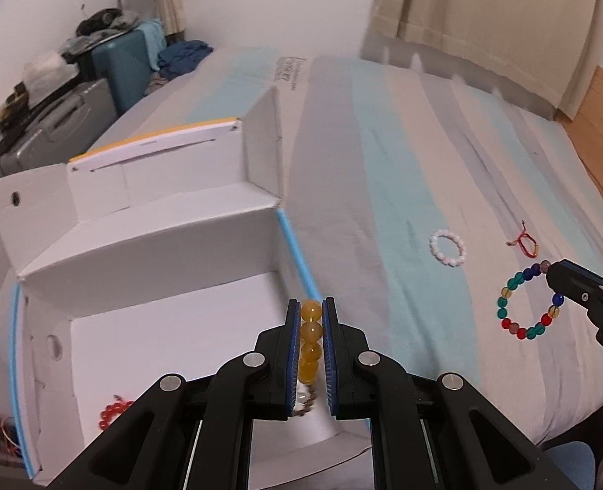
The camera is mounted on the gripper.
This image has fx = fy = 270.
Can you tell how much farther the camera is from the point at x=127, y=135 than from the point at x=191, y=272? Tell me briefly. That's about 0.288 m.
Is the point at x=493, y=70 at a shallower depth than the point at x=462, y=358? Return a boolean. False
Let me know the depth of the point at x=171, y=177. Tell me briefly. About 0.419 m.
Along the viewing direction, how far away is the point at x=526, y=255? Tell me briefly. Looks like 0.401 m.
